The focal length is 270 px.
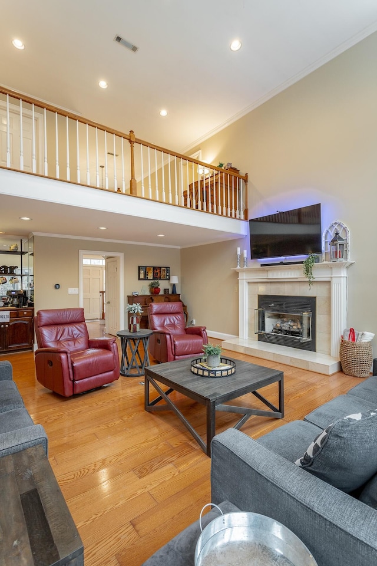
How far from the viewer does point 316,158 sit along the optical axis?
4762 millimetres

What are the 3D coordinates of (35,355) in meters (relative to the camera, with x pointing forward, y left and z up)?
(3.49, 1.94, -0.92)

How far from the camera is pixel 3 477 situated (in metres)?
1.08

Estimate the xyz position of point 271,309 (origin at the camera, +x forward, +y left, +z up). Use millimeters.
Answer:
(5457, -1657, -521)

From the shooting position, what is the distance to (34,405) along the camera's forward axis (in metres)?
3.09

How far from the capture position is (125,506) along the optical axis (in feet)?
5.53

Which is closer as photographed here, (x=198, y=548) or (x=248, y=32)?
(x=198, y=548)

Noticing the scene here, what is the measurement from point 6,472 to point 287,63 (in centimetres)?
634

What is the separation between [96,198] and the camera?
3.88 metres

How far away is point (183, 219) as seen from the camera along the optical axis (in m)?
4.87

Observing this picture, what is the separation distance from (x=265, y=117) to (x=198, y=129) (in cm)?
183

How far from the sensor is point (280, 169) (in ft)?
17.5

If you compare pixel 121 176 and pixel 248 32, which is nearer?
pixel 248 32

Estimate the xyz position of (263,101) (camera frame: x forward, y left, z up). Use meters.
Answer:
(5.57, -1.53, 3.68)

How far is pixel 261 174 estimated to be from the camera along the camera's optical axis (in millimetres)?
5699

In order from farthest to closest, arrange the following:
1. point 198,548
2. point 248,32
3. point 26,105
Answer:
1. point 26,105
2. point 248,32
3. point 198,548

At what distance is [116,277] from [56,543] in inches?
262

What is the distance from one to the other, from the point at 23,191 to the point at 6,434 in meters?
2.90

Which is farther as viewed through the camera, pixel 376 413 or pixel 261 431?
pixel 261 431

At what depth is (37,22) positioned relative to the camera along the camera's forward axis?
3.98 meters

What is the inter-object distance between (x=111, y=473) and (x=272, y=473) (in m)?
1.45

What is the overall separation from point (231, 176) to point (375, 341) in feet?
13.4

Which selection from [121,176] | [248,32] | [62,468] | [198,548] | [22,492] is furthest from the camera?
[121,176]
